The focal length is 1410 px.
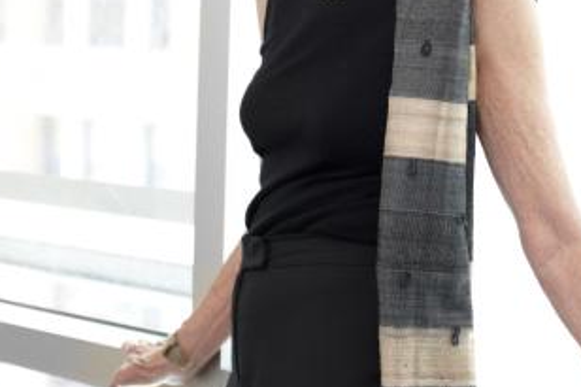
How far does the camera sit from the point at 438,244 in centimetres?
146

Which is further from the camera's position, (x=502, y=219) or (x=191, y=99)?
(x=191, y=99)

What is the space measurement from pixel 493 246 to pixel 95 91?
0.83 metres

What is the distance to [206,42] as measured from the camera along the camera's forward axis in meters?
1.98

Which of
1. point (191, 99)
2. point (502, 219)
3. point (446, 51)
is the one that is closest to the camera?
point (446, 51)

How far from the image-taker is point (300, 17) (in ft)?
5.22

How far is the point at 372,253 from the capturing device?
152 centimetres

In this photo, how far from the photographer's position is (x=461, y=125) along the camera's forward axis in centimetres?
145

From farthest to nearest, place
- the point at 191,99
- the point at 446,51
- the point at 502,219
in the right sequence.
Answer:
1. the point at 191,99
2. the point at 502,219
3. the point at 446,51

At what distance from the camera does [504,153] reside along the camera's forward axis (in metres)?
1.47

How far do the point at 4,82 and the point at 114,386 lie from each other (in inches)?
30.4

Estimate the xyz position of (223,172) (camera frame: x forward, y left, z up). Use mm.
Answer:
(1972, 92, 29)

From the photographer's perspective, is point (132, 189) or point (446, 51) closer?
point (446, 51)

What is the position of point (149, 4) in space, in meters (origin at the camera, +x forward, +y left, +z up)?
(2.28, 0.23, 0.30)

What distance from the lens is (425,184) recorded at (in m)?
1.46

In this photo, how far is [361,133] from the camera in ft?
4.98

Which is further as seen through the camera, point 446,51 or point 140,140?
point 140,140

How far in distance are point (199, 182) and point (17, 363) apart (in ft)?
1.76

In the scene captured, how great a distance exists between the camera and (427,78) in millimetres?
1449

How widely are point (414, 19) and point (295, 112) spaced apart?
0.18 meters

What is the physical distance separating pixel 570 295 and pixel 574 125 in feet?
1.25

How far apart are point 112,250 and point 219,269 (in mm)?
417

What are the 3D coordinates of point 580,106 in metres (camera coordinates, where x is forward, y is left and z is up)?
(1.73, -0.36, 0.11)
